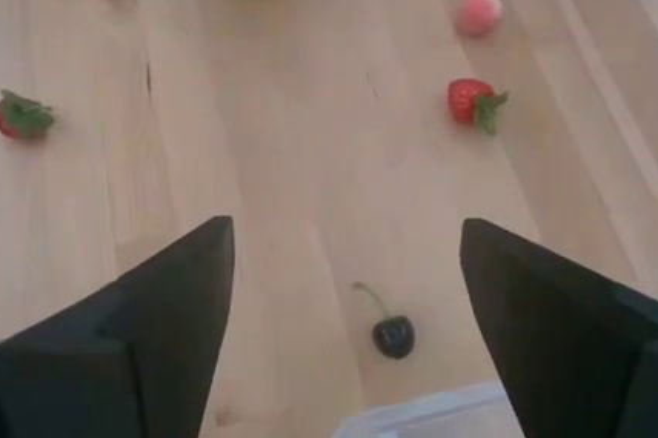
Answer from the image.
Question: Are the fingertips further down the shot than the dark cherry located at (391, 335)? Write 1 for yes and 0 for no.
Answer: 0.

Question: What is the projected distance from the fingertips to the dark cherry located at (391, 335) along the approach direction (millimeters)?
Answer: Something like 153 millimeters.

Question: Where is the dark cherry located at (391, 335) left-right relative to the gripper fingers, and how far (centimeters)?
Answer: Something like 4 centimeters right.

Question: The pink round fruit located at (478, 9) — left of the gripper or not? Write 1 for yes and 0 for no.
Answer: 0

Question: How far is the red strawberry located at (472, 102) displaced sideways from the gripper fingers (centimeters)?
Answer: 10 centimeters right, roughly.

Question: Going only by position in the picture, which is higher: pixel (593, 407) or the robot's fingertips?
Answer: In the picture, the robot's fingertips appear higher than pixel (593, 407).

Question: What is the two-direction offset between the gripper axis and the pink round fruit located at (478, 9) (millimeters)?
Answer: You'd move 114 millimeters right and 32 millimeters up.

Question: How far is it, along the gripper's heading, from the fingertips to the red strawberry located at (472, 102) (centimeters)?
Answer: Estimated 24 centimeters.

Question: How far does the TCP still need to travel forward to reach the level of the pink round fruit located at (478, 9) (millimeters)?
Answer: Still 285 millimeters.

